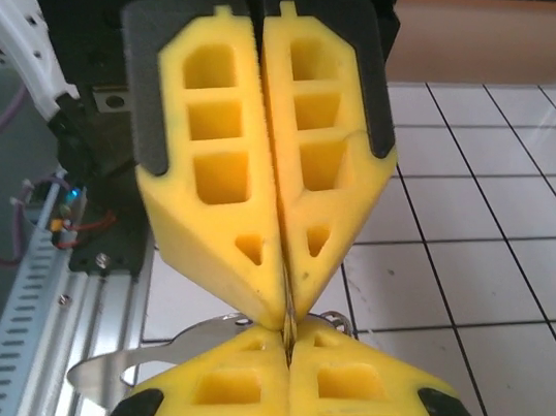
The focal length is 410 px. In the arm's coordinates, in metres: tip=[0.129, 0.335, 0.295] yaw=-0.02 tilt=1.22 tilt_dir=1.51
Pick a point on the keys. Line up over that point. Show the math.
Keys: pixel (290, 311)
Spot straight below the gripper: (287, 345)
Offset right in the picture ~ -0.001 m
Offset up in the picture ~ -0.002 m
Picture right, in the arm's axes = (cos(yaw), sin(yaw)) = (cos(-0.02), sin(-0.02)) = (1.000, -0.020)
Picture up, in the arm's axes = (-sin(yaw), cos(yaw)) = (0.020, 1.000)
Move = offset right * picture right + offset up * picture up = -0.001 * (1.000, -0.020) + (-0.002) * (0.020, 1.000) = (-0.001, -0.002) m
Target = tip + move = (0.129, 0.335) + (-0.001, -0.002) = (0.128, 0.333) m
Distance to move = sqrt((-0.001)**2 + (-0.002)**2) = 0.002 m
Already lined up (within 0.02 m)? 0.002 < 0.02, so yes
